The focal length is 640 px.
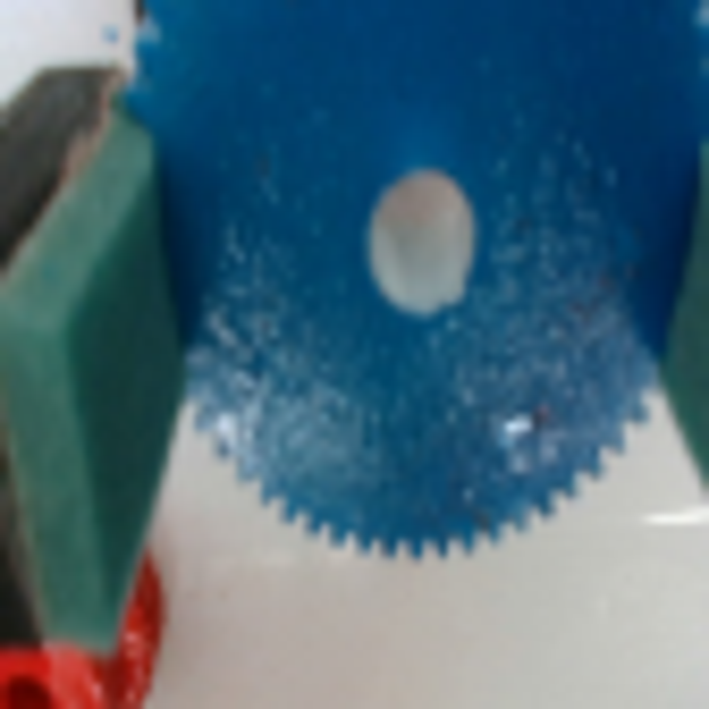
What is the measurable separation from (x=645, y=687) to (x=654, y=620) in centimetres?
5.6

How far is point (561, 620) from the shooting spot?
0.308 m

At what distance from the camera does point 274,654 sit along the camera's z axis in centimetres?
31.0

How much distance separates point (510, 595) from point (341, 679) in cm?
10.2

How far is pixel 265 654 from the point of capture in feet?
1.015

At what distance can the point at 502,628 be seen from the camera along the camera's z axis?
0.308 metres

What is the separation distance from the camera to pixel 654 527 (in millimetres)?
290

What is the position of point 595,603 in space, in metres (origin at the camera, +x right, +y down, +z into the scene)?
(0.122, 0.129, 0.306)

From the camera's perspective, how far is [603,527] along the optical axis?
11.39 inches

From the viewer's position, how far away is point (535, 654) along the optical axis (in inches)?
12.44

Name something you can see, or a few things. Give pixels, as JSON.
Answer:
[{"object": "blue gear", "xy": [400, 358]}]

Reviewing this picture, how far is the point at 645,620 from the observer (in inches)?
12.29

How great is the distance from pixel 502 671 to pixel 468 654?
0.083ft

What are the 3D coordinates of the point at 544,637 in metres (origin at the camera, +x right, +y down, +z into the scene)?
(0.098, 0.149, 0.311)

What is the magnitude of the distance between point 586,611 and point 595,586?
1.7cm
